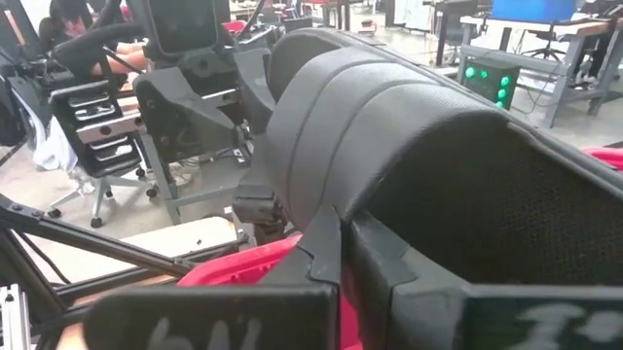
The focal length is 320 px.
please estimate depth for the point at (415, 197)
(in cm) Close to 15.2cm.
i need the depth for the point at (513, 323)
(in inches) About 1.4in from the camera.
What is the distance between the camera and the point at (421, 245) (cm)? 15.6cm from the camera.
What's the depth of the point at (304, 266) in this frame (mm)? I'd estimate 67mm.
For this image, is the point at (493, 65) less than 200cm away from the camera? no
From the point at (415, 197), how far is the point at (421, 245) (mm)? Looks like 24mm.
